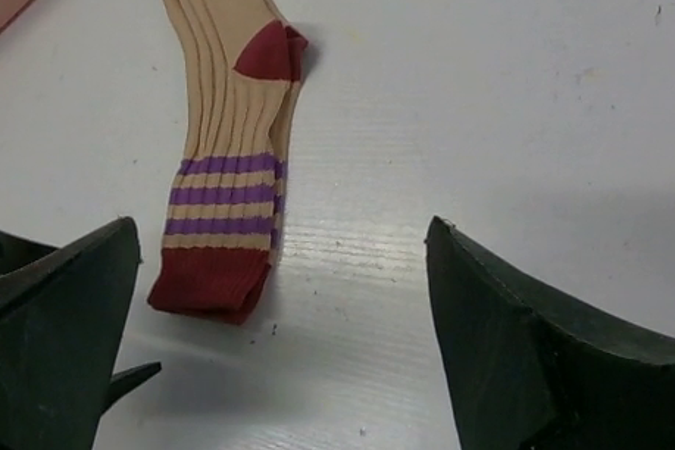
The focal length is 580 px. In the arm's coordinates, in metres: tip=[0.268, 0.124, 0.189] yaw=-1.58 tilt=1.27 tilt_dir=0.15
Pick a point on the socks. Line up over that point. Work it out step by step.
Socks: at (222, 109)
Where the gripper would land: (451, 308)
Offset right in the image: about -0.138 m
Offset up in the image: about 0.137 m
Image right, in the arm's axes = (cos(yaw), sin(yaw)) = (cos(-1.58), sin(-1.58)) = (-0.009, -1.000)
Image up, in the arm's axes = (-sin(yaw), cos(yaw)) = (1.000, -0.009)
Move = offset right * image right + offset up * image up = -0.138 * (-0.009, -1.000) + 0.137 * (1.000, -0.009) = (0.138, 0.137) m
Goal = tip + move = (0.268, 0.124) + (0.138, 0.137) = (0.406, 0.261) m
Distance to move = sqrt(0.138^2 + 0.137^2) = 0.194 m
Lined up before moving (within 0.02 m)? 0.194 >= 0.02, so no
